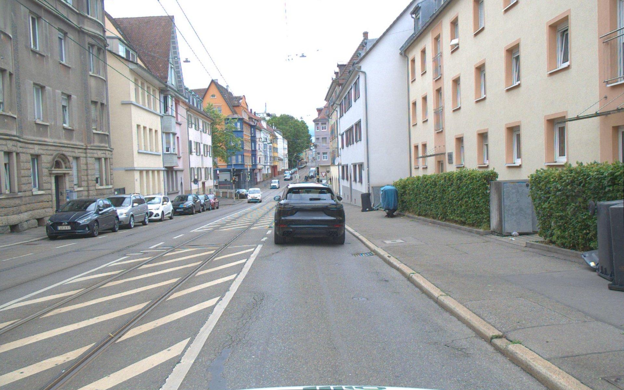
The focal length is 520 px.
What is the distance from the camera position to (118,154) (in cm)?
3801

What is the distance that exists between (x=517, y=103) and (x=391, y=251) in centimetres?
890

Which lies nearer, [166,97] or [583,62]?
[583,62]

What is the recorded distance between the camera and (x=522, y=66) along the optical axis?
17438mm

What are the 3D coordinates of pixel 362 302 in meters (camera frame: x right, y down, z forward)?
(0.61, 1.41, 7.04)

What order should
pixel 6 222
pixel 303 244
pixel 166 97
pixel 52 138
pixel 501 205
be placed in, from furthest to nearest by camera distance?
pixel 166 97
pixel 52 138
pixel 6 222
pixel 303 244
pixel 501 205

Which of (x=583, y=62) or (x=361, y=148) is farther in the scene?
(x=361, y=148)

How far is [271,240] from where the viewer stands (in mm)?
15420

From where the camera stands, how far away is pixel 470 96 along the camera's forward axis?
74.5 ft

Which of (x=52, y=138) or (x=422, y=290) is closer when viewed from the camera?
(x=422, y=290)

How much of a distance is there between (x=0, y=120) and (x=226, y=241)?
38.1 ft

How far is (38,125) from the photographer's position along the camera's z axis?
24933 millimetres

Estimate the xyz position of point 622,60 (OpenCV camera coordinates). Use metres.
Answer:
(7.25, -2.97, 12.45)

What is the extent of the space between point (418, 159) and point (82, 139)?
66.6 ft

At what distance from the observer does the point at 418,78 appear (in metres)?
32.0

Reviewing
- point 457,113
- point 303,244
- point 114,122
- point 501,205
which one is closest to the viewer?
point 501,205

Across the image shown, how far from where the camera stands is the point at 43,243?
62.5 feet

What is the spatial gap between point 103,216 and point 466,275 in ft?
56.3

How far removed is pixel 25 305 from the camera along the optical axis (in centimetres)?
762

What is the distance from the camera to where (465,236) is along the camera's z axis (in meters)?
13.7

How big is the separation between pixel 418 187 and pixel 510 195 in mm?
8397

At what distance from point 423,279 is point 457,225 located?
8254 mm

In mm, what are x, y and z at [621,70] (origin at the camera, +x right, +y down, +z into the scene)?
(7248, -2748, 12493)
